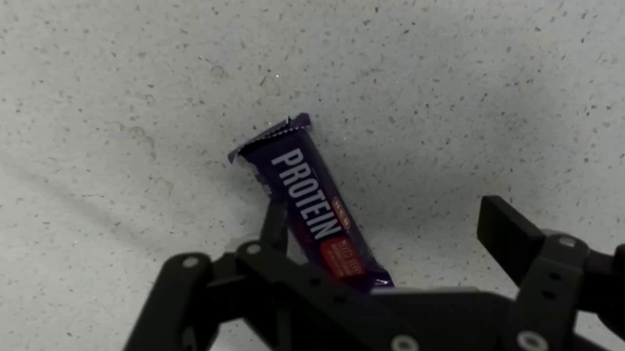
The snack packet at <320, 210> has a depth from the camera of 20.4 cm.
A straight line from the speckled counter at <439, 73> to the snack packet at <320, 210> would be 9.9 cm long.
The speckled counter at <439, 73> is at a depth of 18.9 cm.
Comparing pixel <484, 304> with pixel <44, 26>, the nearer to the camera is pixel <484, 304>.
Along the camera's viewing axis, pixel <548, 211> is 22.3 cm out.
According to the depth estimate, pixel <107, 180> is 21.8 cm from the camera.
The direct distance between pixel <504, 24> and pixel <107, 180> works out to 23.9 cm.
